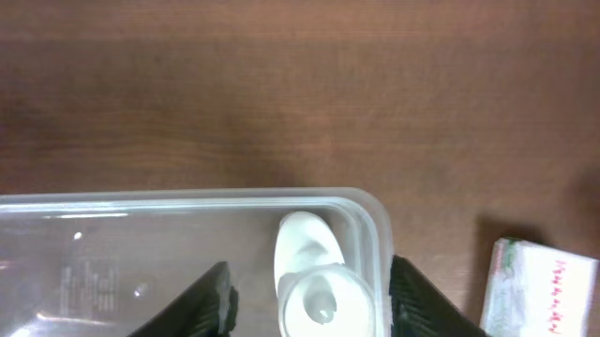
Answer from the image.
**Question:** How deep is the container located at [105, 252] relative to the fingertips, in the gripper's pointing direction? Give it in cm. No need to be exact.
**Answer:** 11

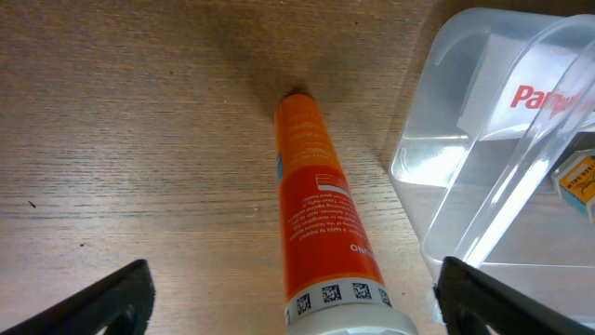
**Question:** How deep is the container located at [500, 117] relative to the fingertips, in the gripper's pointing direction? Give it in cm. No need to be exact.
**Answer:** 8

